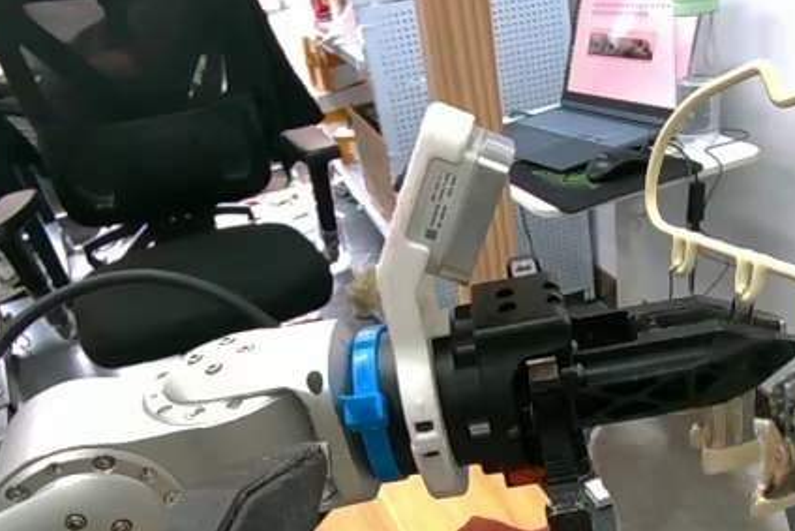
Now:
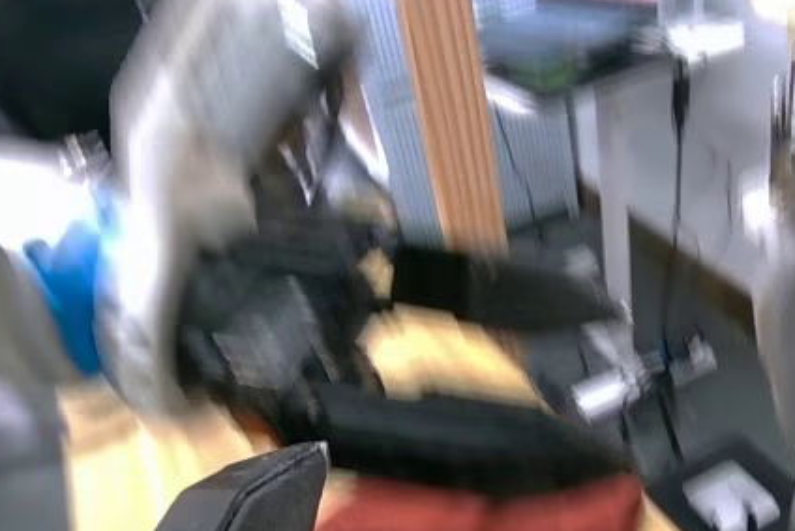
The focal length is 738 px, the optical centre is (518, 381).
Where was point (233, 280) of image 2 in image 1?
hidden
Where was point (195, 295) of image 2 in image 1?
hidden
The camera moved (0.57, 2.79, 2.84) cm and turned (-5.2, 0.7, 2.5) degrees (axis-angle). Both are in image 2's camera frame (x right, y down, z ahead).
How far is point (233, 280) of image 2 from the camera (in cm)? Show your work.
In image 1: hidden, so can't triangulate
Depth ≈ 16.9 cm
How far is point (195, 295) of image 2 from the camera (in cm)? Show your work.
In image 1: hidden, so can't triangulate
Depth ≈ 16.8 cm
